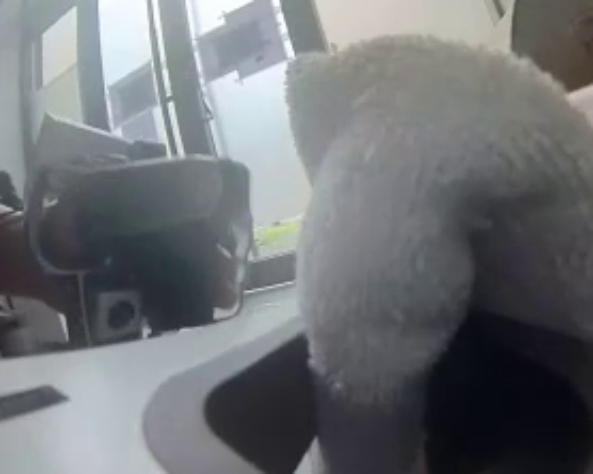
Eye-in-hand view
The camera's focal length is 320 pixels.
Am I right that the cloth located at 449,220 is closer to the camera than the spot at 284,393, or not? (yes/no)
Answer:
yes
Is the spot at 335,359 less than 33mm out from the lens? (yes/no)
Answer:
no
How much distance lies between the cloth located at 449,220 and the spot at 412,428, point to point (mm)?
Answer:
58
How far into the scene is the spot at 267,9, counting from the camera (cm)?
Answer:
147.3
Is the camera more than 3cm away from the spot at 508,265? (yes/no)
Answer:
yes
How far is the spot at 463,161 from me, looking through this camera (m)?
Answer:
0.061
